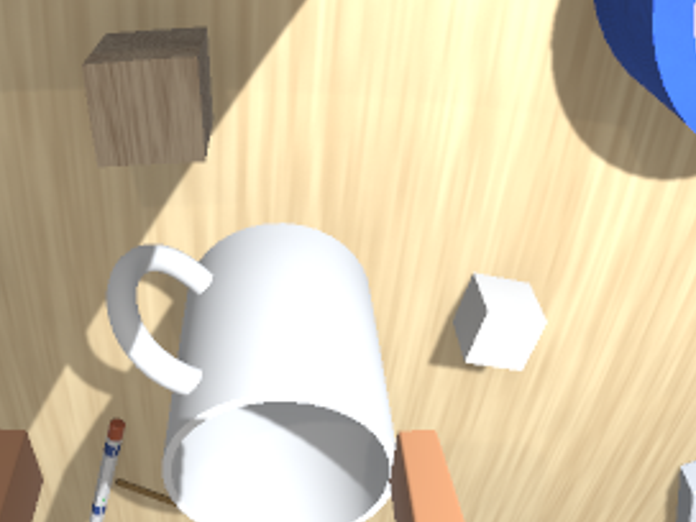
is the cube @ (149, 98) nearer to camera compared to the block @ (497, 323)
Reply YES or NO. YES
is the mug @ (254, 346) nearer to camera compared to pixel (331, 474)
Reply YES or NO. YES
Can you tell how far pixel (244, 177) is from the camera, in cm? approx. 26.9 centimeters
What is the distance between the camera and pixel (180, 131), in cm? approx. 21.8 centimeters
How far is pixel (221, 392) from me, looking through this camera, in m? approx. 0.206 meters
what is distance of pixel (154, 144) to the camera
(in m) approx. 0.220 meters
